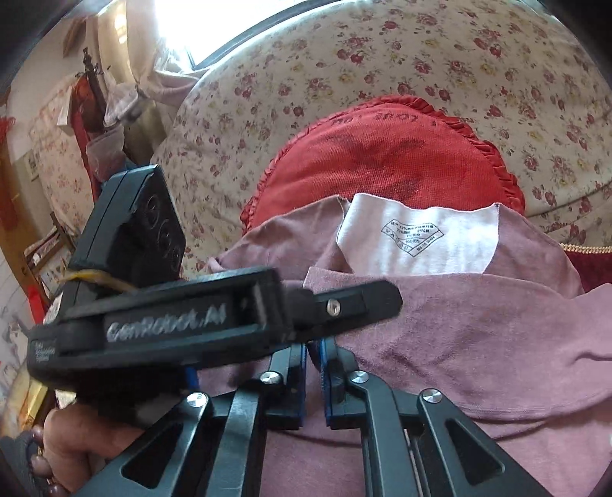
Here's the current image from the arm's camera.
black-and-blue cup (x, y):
No black-and-blue cup in view
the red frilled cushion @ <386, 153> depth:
22 centimeters
